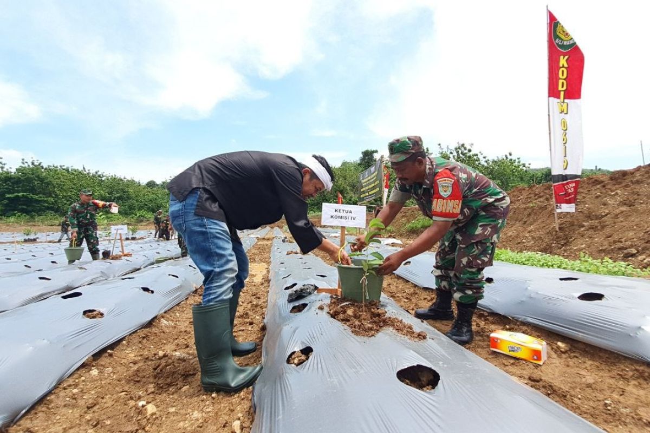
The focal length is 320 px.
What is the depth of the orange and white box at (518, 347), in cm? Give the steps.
Opposite edges: (489, 337), (546, 353)
Physical span: about 38.3 cm
Span in pixels = sqrt((546 - 489)^2 + (353 - 337)^2) = 59 px
Depth = focal length * physical span / span in pixels = 320 * 38.3 / 59 = 207.7 cm
